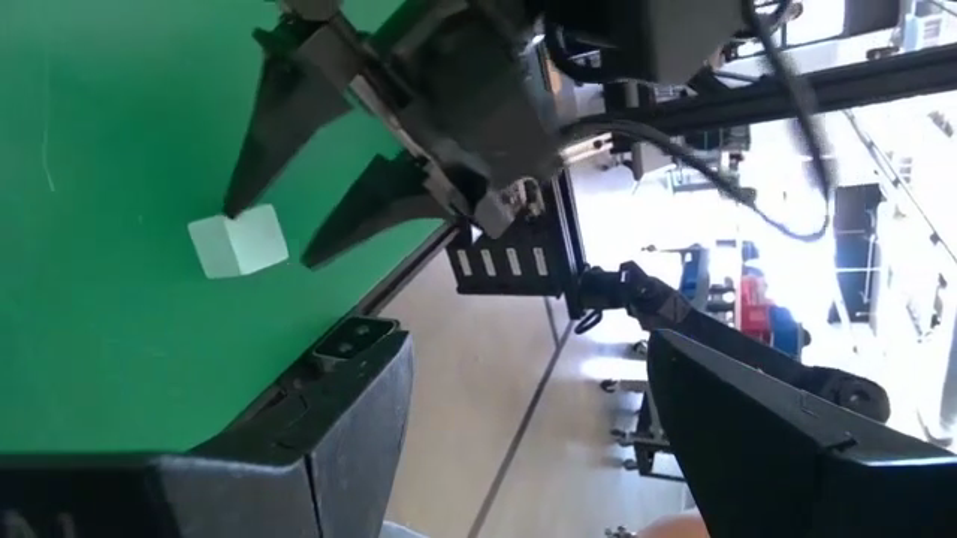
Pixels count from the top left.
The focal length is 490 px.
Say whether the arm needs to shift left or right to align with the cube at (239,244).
Easy: left.
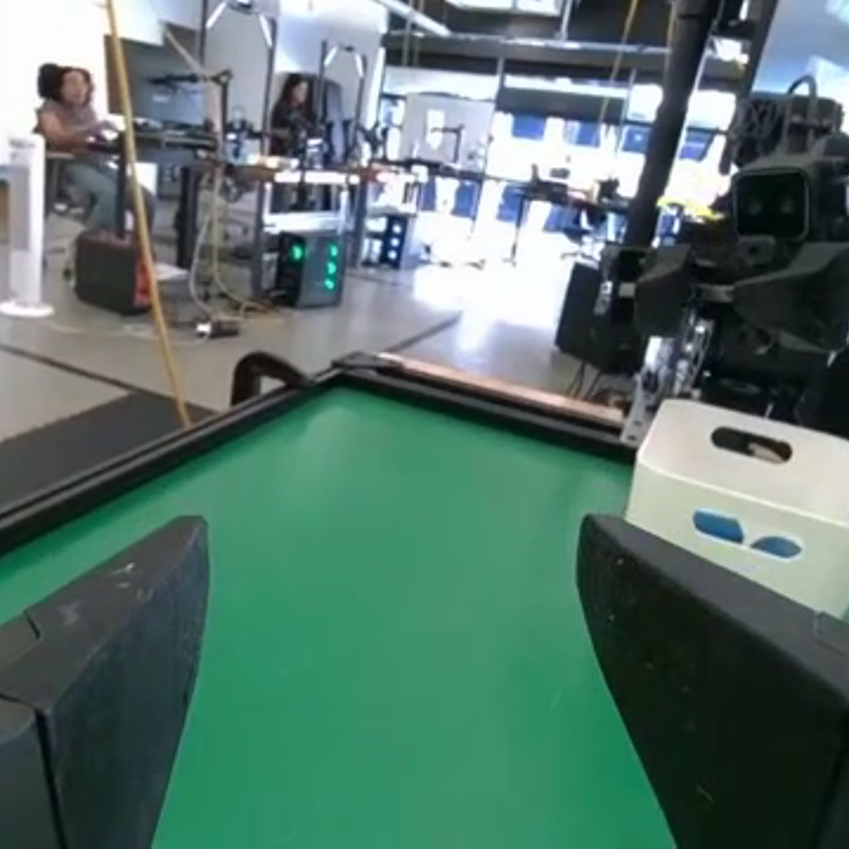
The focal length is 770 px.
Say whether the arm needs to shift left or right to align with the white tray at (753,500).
Easy: right.
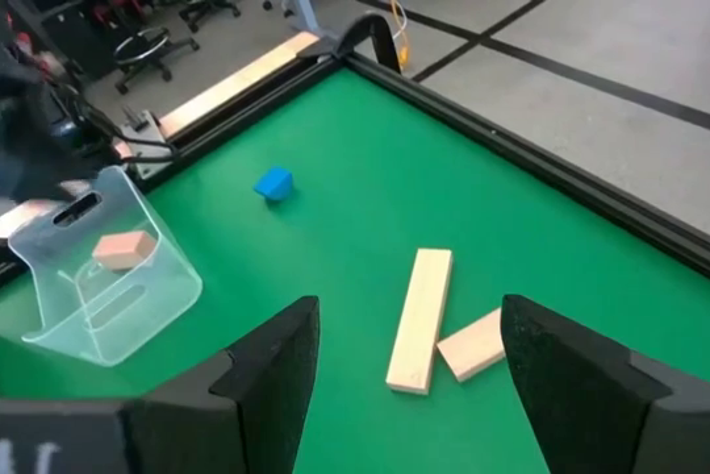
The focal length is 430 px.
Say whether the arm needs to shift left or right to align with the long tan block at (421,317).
Easy: right.
